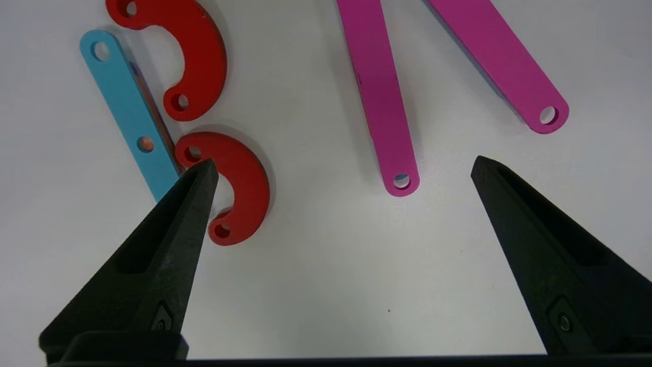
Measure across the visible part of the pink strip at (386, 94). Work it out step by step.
Actual size ≈ 2.0 cm
Edge pixels: (362, 100), (400, 91)
Size in pixels = √((400 − 362)² + (100 − 91)²) = 39 px
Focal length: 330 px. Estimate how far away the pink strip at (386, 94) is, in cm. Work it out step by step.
Distance from the camera = focal length × actual size ÷ size in pixels = 330 × 2.0 ÷ 39 = 16.9 cm
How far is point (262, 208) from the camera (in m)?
0.19
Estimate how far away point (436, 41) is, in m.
0.17
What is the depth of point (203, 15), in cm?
16.1
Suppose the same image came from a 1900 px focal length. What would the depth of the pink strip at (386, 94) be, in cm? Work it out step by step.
Distance from the camera = focal length × actual size ÷ size in pixels = 1900 × 2.0 ÷ 39 = 97.4 cm
